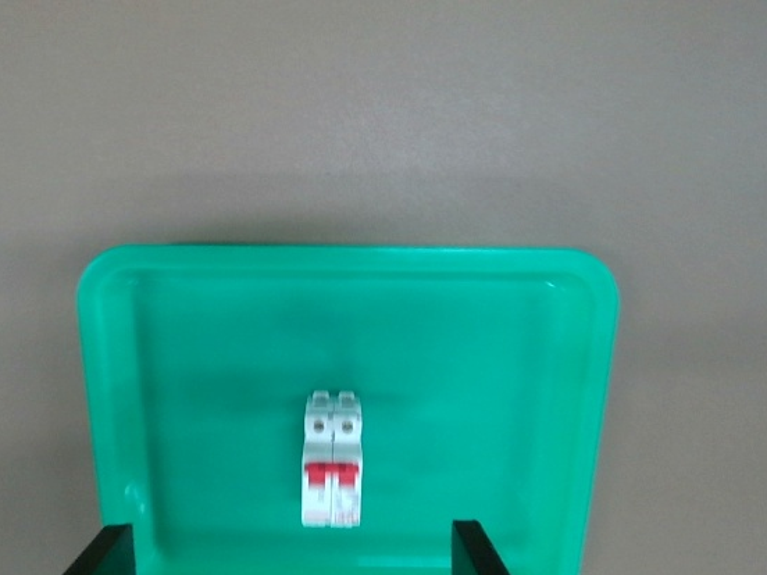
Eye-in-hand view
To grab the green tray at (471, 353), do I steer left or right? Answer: right
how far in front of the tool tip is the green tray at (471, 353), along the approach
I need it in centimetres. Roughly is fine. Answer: approx. 19 centimetres
